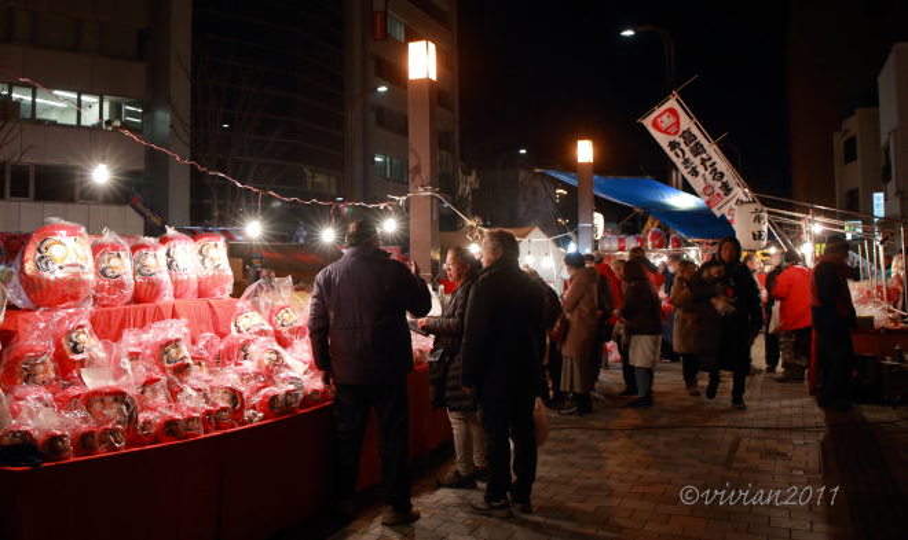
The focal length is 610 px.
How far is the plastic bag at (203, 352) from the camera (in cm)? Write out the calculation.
Edge pixels: (206, 332), (206, 373)
True size ≈ 31.7 cm
Apparent size = 373 − 332 = 41 px
Depth = focal length × true size ÷ apparent size = 610 × 31.7 ÷ 41 = 471.6 cm
